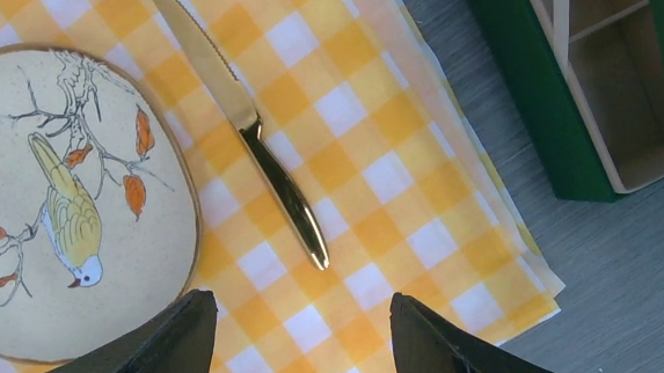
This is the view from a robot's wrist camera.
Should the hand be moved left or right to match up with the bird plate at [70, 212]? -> left
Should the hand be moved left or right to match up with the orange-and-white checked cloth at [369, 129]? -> right
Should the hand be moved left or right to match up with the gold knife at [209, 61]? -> left
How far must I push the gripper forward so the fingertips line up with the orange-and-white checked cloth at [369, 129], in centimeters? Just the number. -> 15.9
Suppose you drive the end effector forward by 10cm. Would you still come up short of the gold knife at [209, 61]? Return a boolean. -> true
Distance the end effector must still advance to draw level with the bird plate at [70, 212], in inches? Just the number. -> 4.9
